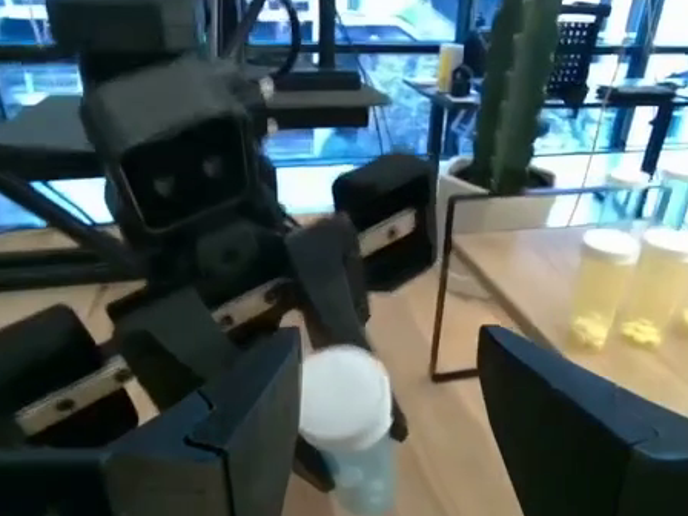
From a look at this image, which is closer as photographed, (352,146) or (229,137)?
(229,137)

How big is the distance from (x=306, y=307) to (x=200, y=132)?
71 mm

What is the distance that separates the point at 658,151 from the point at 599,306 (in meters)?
3.175

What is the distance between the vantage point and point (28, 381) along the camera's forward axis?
6.20 inches

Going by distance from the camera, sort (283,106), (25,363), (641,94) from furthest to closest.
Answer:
(641,94) > (283,106) > (25,363)

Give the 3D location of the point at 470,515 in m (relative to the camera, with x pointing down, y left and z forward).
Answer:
(0.177, -0.087, 0.338)

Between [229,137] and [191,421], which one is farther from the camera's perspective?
[229,137]

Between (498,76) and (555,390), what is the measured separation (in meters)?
0.478

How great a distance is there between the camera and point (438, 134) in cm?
255.0

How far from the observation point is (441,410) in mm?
426

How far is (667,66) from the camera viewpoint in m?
3.613

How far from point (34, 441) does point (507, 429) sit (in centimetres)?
15.7

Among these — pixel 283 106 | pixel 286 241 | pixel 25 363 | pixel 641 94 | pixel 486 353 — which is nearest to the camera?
pixel 486 353

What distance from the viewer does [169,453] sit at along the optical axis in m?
0.056

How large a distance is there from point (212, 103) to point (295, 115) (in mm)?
807

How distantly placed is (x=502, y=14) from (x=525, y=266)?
261mm

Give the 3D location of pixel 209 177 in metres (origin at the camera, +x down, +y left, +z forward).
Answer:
(-0.029, 0.049, 0.180)

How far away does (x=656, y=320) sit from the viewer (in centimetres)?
26.9

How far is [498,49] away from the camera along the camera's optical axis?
1.568ft

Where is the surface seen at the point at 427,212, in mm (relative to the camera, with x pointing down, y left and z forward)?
(-20, -37, 217)

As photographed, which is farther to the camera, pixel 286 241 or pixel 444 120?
pixel 444 120

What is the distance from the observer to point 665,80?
2646 mm

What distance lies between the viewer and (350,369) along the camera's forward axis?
13.1cm
